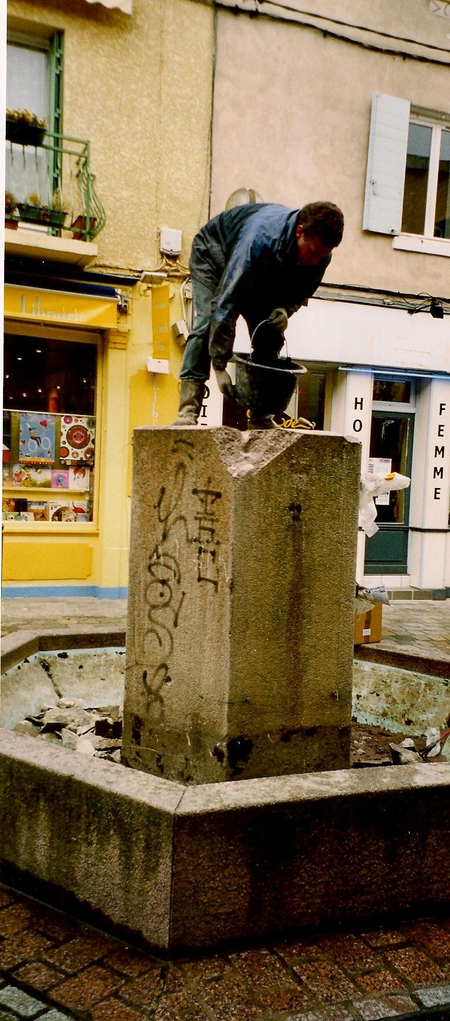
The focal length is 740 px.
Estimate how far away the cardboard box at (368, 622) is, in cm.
572.3
